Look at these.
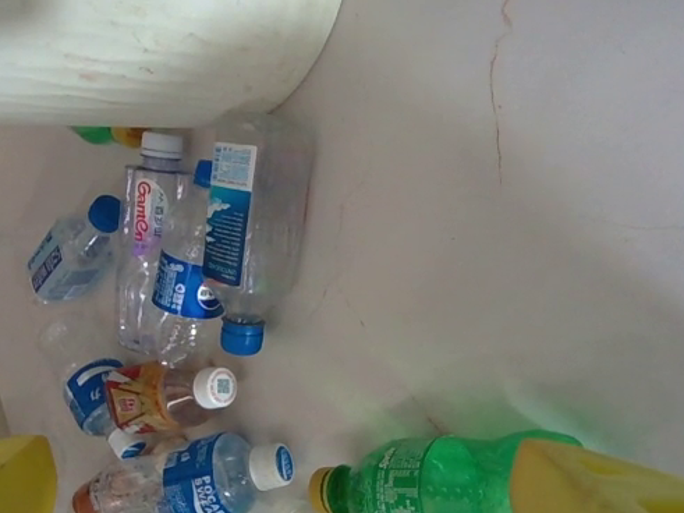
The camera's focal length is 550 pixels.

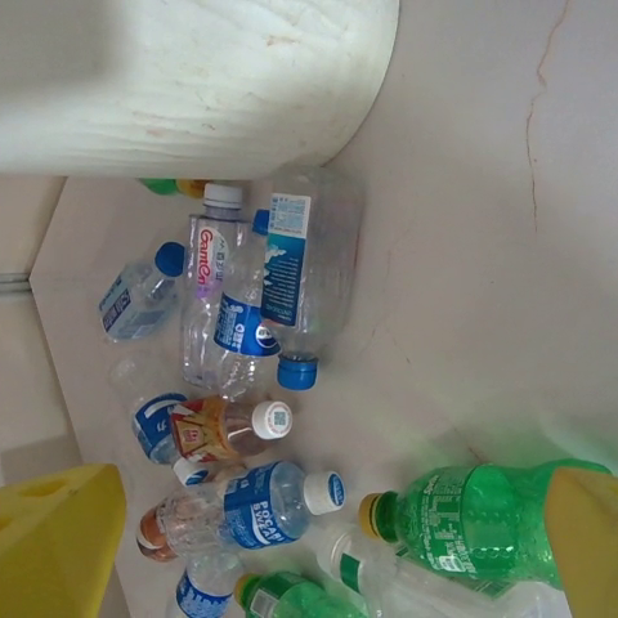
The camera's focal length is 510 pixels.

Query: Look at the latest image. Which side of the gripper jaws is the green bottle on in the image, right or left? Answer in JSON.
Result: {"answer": "right"}
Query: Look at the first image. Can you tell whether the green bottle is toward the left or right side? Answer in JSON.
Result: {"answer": "right"}
